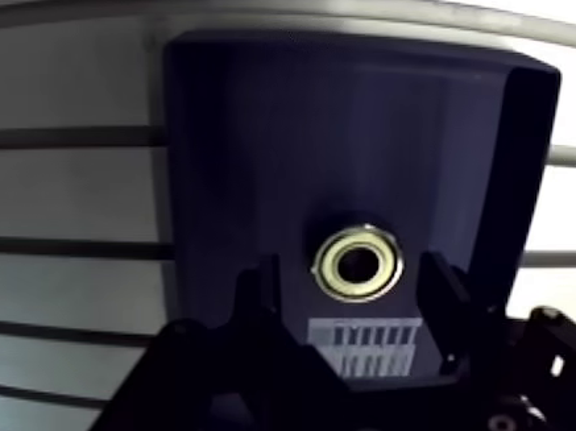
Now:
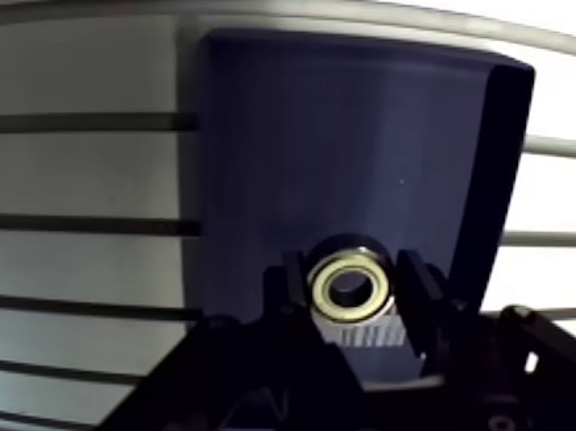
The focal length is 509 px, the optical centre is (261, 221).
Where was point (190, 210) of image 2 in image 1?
[167, 232]
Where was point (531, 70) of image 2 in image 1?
[556, 73]
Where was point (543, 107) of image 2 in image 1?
[569, 112]
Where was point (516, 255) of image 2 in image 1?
[535, 277]
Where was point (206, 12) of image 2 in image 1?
[178, 12]
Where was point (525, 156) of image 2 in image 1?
[551, 168]
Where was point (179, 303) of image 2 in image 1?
[164, 331]
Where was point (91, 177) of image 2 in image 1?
[62, 197]
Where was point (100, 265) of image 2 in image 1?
[78, 290]
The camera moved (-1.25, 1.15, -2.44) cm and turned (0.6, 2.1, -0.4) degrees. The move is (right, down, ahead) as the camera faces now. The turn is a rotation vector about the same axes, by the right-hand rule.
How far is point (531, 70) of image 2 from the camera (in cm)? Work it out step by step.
In image 1: (556, 73)
Lens distortion: too large to triangulate
Depth ≈ 16.5 cm
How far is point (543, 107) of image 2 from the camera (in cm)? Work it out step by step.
In image 1: (569, 112)
Lens distortion: too large to triangulate
Depth ≈ 20.2 cm
